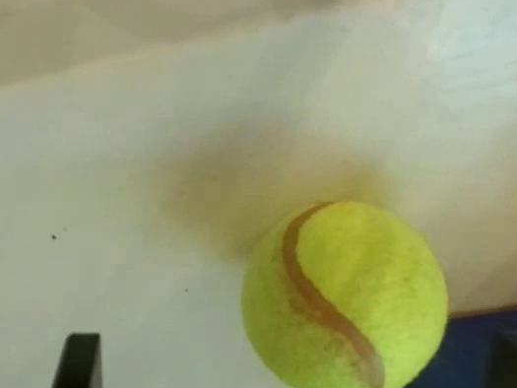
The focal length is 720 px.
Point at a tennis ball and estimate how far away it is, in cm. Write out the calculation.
Pixel: (345, 301)
Opposite edges: (240, 301), (448, 301)
Size in pixels = 448 - 240 = 208 px
True size: about 6.0 cm
Depth = focal length * true size / size in pixels = 720 * 6.0 / 208 = 20.8 cm
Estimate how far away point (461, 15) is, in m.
0.183
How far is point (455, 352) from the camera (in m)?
0.268
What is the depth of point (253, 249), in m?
0.253
